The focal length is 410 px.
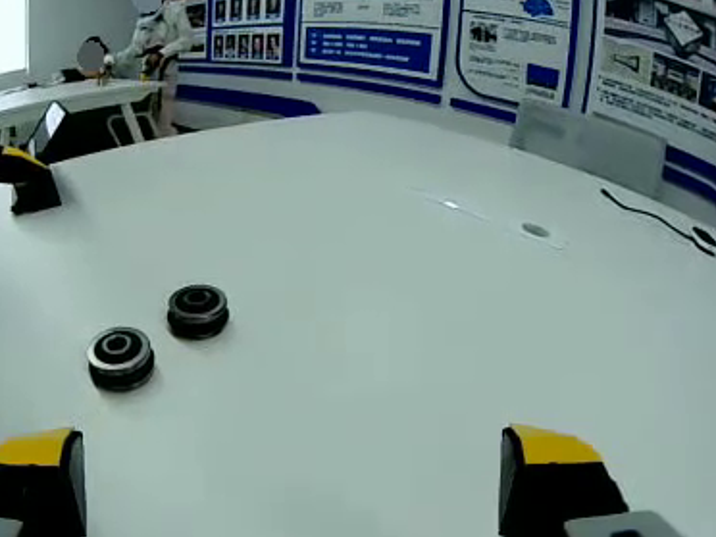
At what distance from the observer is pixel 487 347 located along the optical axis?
29.5 cm

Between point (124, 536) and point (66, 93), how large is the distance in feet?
7.306

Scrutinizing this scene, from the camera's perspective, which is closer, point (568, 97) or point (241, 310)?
point (241, 310)

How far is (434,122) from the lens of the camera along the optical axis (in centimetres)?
233.6

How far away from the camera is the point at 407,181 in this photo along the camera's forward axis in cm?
62.2

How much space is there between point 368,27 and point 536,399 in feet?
8.531

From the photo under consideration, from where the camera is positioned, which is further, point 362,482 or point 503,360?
point 503,360

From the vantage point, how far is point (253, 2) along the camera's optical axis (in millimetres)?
2686

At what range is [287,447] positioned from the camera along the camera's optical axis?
19.9 cm

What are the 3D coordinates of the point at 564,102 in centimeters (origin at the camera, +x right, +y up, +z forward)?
(112.1, 83.1, 182.1)

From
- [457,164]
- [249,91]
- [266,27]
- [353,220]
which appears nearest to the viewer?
[353,220]

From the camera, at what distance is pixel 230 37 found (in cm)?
296.6

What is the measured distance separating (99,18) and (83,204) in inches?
163.18

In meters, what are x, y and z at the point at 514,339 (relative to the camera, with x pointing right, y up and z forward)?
(0.126, -0.057, 0.305)

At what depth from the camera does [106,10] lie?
2953mm

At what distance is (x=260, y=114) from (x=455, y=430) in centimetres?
333.4

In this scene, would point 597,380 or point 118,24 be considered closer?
point 597,380

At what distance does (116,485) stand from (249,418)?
83mm

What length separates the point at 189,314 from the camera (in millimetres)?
253

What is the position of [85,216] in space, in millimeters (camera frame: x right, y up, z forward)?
(-315, 58, 395)

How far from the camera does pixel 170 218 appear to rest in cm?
41.4

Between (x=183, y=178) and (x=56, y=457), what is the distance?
522mm

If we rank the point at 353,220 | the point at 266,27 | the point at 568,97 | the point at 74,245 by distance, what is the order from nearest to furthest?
the point at 74,245, the point at 353,220, the point at 568,97, the point at 266,27
